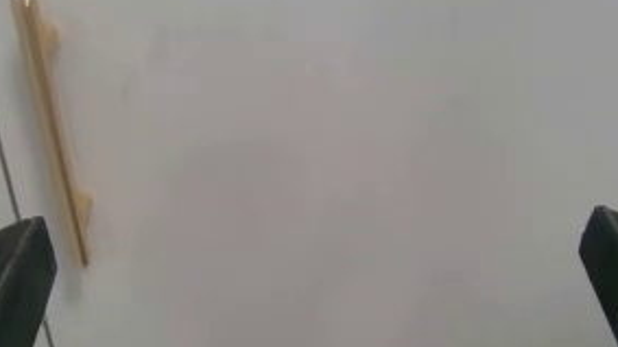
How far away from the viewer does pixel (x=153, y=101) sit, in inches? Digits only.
14.5
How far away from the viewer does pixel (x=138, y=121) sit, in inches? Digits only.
14.7
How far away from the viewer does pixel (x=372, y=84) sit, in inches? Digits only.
14.7
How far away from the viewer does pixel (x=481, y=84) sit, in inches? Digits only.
14.9
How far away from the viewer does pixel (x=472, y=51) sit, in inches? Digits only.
14.5
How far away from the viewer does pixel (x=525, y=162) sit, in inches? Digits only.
15.8
